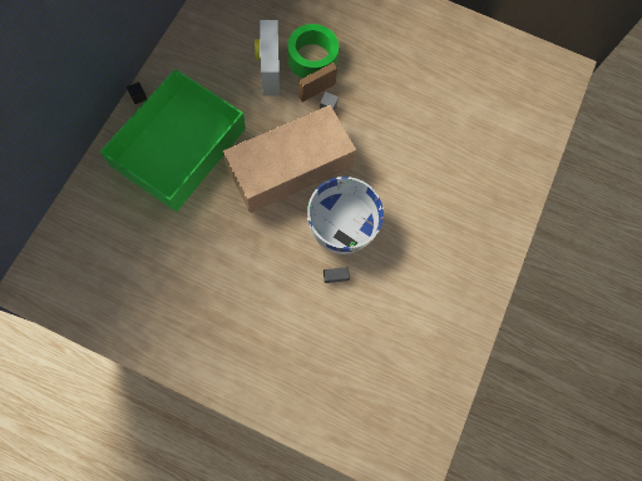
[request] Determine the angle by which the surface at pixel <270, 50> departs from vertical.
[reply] 90°.
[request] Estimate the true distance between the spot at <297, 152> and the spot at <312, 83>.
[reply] 17.2 cm.
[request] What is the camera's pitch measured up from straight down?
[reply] 17°.
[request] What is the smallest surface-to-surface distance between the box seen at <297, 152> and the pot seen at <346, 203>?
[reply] 2.8 cm.
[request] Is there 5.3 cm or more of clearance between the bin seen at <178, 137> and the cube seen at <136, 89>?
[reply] Nope.
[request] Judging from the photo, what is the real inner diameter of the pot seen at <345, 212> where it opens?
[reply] 13.7 cm.
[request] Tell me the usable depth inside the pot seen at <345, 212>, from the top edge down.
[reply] 6.1 cm.
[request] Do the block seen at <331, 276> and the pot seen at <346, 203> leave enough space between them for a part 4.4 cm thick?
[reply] Nope.
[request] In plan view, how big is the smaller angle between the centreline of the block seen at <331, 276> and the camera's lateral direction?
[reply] 7°.
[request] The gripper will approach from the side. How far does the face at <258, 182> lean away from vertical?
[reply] 90°.
